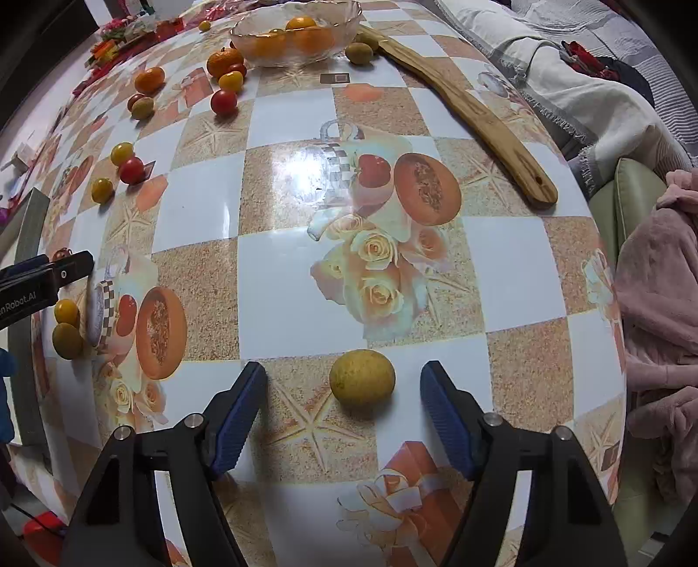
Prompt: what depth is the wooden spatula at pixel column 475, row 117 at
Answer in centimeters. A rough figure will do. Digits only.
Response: 14

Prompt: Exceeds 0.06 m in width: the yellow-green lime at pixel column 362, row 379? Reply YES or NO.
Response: NO.

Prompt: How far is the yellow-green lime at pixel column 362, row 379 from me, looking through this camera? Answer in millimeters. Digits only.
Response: 99

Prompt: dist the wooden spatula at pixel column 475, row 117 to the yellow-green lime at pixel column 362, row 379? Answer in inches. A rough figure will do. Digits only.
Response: 7

